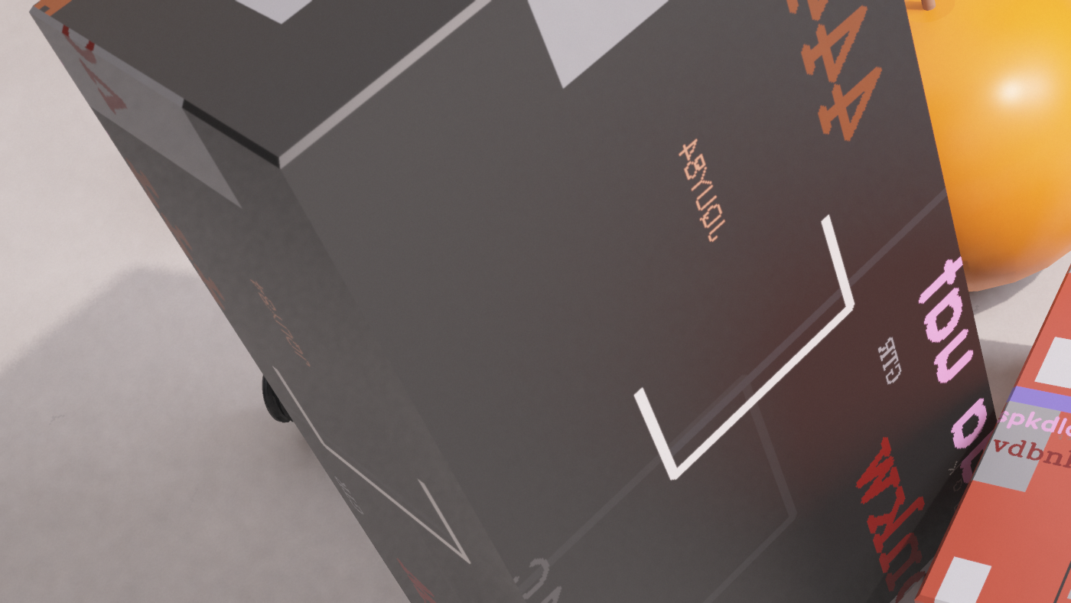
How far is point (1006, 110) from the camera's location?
1.058ft

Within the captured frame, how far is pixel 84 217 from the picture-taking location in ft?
1.618

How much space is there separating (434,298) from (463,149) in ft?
0.064

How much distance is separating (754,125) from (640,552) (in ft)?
0.222

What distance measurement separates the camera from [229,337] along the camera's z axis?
1.428 feet

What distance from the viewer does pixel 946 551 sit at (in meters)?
0.291

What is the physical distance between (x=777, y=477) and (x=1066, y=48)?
11.0 cm

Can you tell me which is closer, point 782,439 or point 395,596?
point 782,439

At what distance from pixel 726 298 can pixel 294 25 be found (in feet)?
0.254

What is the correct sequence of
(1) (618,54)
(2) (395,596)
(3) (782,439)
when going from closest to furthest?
(1) (618,54) → (3) (782,439) → (2) (395,596)

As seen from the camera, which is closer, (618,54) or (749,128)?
(618,54)

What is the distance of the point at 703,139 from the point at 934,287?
69 millimetres

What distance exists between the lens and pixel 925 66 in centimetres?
32.7

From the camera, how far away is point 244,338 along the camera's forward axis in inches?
11.03

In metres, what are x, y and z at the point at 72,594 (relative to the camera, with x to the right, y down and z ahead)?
(-0.104, 0.066, 0.390)

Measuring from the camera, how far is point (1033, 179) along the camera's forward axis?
32.6cm

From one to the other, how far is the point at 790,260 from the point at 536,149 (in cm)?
5.8

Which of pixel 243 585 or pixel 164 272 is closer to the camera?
pixel 243 585

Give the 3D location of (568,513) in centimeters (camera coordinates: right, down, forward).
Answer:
(0.5, 3.0, 24.9)

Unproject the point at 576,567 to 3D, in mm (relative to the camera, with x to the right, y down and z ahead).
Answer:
(6, 39, 255)

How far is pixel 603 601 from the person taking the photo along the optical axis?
262 mm

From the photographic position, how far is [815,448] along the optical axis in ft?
0.926

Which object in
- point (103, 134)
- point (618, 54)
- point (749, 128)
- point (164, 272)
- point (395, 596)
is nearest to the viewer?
point (618, 54)
